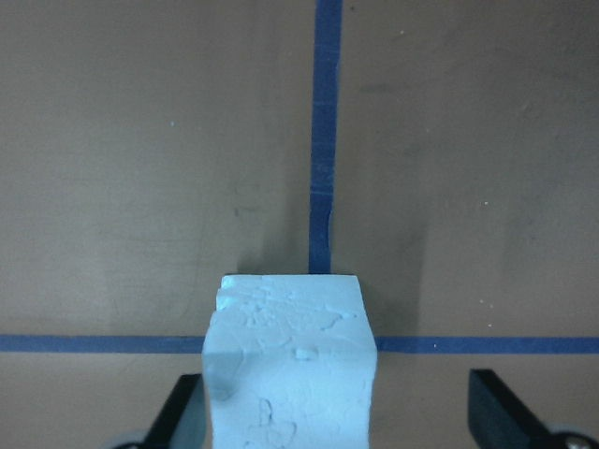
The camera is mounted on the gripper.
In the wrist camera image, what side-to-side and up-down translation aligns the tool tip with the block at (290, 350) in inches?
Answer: Go 0.6 in left and 0.7 in up.
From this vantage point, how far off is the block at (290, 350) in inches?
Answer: Close to 5.7 in.
